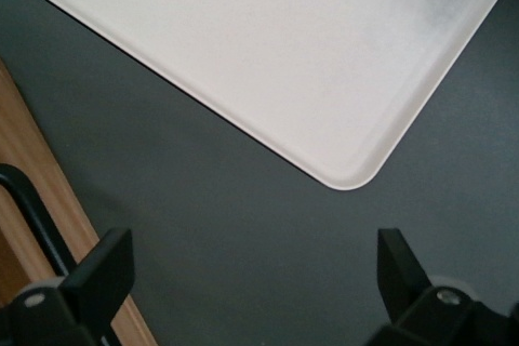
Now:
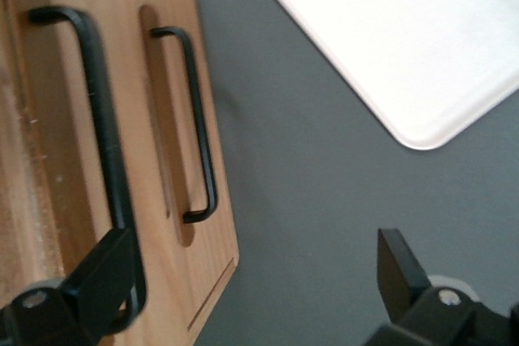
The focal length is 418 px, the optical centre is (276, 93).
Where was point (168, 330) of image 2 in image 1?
out of view
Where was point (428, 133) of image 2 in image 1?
[357, 166]
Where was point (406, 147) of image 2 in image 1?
[338, 190]
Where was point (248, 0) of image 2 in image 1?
[93, 67]
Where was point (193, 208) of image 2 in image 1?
out of view
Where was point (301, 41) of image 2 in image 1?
[181, 102]
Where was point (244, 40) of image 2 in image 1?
[105, 120]
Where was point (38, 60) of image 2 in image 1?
out of view
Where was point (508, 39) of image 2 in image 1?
[411, 41]
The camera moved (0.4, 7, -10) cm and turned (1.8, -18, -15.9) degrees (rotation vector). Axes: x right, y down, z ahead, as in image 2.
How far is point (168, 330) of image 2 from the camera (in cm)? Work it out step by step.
In image 1: out of view, so can't triangulate
Depth: about 30.8 cm
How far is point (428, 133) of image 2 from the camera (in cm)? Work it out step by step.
In image 1: (357, 166)
Lens distortion: small
Without the rotation = (357, 166) rotated by (-1.8, 18, 15.9) degrees = (477, 230)
Disparity in y = 230 - 133 = 97 px
Pixels from centre = 230 - 93 = 137 px
Depth = (focal length * move down - pixels from centre * move ahead) / disparity = (418 * 7 - 137 * (-10)) / 97 = (2926 - (-1370)) / 97 = 4296 / 97 = 44.3 cm
